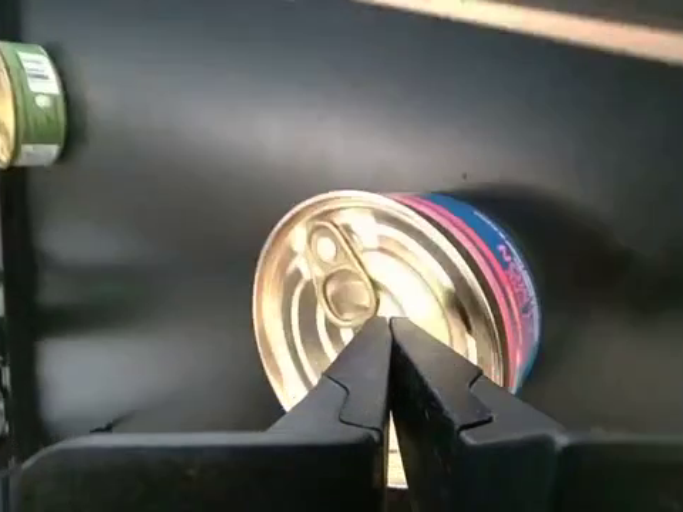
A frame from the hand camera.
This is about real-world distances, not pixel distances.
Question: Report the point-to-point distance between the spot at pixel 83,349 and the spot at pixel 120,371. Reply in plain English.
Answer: They're about 6.4 centimetres apart.

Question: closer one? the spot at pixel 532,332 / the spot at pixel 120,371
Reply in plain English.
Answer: That would be the spot at pixel 532,332.

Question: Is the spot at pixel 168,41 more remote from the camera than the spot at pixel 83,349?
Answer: no

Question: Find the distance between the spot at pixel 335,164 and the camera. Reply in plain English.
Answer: 17.8 centimetres from the camera.

